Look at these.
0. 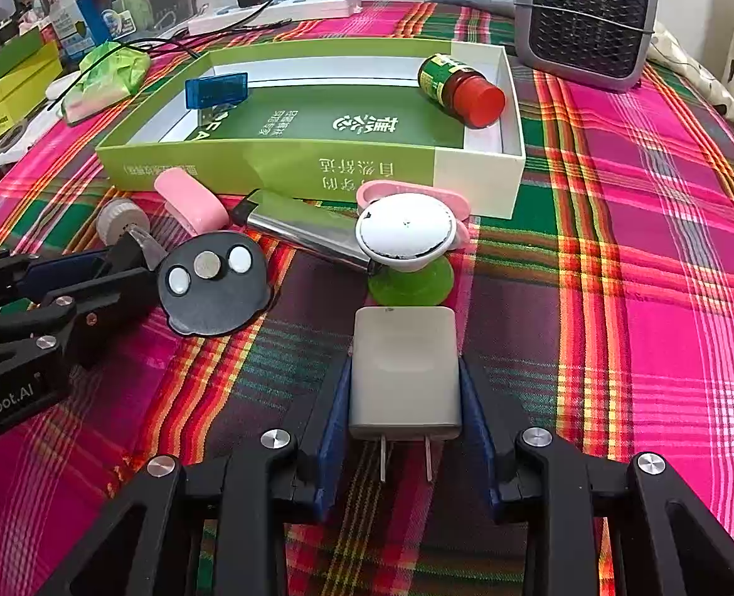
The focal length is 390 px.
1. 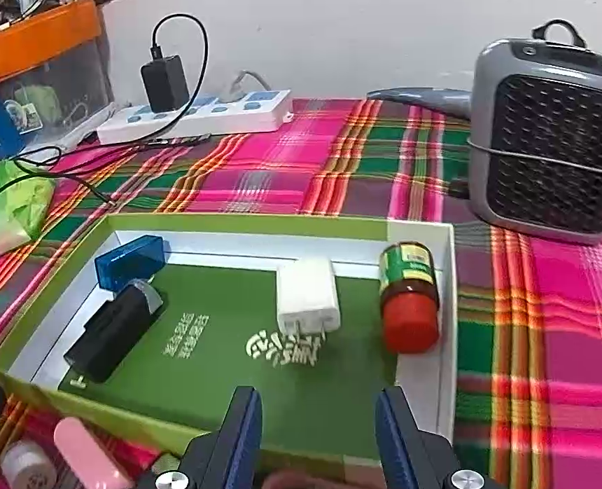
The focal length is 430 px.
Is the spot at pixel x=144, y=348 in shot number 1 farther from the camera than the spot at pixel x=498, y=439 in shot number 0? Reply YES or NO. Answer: YES
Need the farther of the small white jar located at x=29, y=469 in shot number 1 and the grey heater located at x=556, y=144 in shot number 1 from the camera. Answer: The grey heater
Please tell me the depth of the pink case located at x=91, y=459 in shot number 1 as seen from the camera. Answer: About 0.158 meters
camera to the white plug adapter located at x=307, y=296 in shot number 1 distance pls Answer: About 0.223 meters
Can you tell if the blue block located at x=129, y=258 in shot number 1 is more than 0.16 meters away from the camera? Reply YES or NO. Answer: YES
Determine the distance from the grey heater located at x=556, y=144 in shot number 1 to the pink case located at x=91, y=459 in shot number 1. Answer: About 0.302 meters
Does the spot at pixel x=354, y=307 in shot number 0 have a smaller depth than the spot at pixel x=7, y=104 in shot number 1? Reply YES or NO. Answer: YES
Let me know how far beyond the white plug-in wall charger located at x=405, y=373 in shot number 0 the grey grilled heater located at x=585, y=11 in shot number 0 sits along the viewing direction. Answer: About 0.086 meters
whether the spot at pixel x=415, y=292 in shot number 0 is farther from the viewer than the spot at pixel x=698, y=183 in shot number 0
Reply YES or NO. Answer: NO
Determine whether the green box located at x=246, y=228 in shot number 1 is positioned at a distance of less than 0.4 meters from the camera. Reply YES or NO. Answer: YES
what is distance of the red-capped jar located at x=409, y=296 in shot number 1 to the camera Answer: About 0.201 meters
